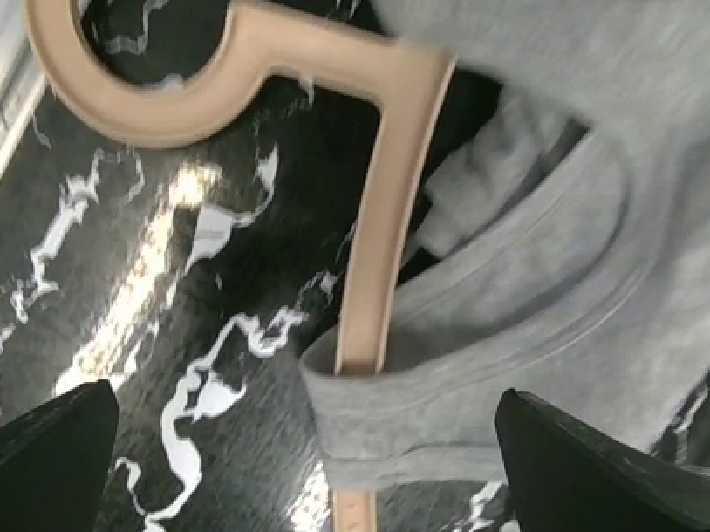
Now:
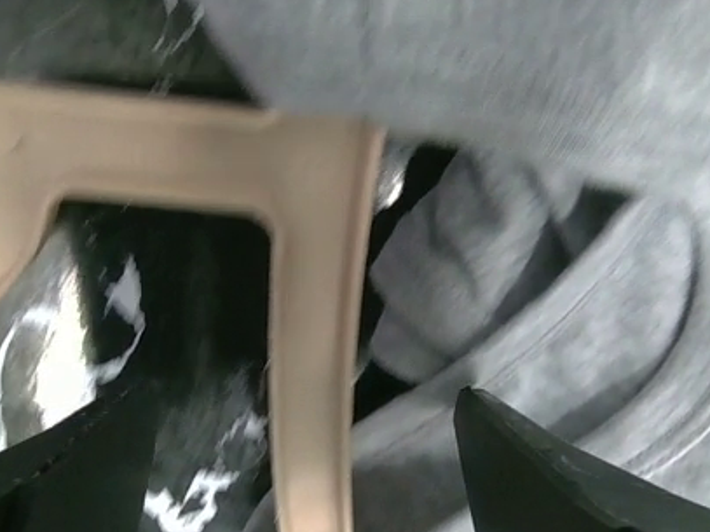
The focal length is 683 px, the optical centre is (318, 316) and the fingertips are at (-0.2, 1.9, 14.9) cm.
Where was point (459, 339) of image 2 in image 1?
[475, 227]
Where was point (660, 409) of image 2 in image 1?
[597, 286]
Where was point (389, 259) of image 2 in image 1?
[440, 175]
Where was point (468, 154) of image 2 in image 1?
[499, 113]
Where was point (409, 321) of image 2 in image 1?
[445, 212]
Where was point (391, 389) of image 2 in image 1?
[425, 263]
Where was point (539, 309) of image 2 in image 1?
[525, 204]
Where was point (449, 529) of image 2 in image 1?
[449, 358]
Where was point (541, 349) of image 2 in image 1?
[525, 242]
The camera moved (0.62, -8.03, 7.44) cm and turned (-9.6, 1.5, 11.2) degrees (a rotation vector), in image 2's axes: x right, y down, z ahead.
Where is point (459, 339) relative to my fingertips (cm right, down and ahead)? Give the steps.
Same point in image 1: (475, 227)
Lens distortion: small
Corrected for the turn = (475, 227) rotated by (9.6, -1.5, -11.2) degrees = (430, 80)
Parallax in y = 80 - 339 = -259 px
Pixels from centre = 80 - 316 = -236 px
Depth = (focal length · move down - pixels from centre · move ahead) / parallax = (683 · (-8.03) - (-236) · 7.44) / (-259) = (-5484.49 - (-1755.84)) / (-259) = -3728.65 / (-259) = 14.4 cm
Right of the camera = (x - centre x) · depth / focal length = (459 - 318) · 14.4 / 683 = 3.0 cm
Down from the camera = (y - centre y) · depth / focal length = (339 - 316) · 14.4 / 683 = 0.5 cm
Offset = (right, down, depth) - fingertips = (3.0, 0.5, 14.4) - (-0.2, 1.9, 14.9) = (3.2, -1.4, -0.5) cm
Between the fingers? maybe
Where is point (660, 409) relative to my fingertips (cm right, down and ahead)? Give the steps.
Same point in image 1: (597, 286)
Lens distortion: small
Corrected for the turn = (597, 286) rotated by (9.6, -1.5, -11.2) degrees = (561, 117)
Parallax in y = 117 - 409 = -292 px
Pixels from centre = 117 - 316 = -199 px
Depth = (focal length · move down - pixels from centre · move ahead) / parallax = (683 · (-8.03) - (-199) · 7.44) / (-292) = (-5484.49 - (-1480.56)) / (-292) = -4003.93 / (-292) = 13.7 cm
Right of the camera = (x - centre x) · depth / focal length = (660 - 318) · 13.7 / 683 = 6.9 cm
Down from the camera = (y - centre y) · depth / focal length = (409 - 316) · 13.7 / 683 = 1.9 cm
Offset = (right, down, depth) - fingertips = (6.9, 1.9, 13.7) - (-0.2, 1.9, 14.9) = (7.1, 0.0, -1.2) cm
Between the fingers? no
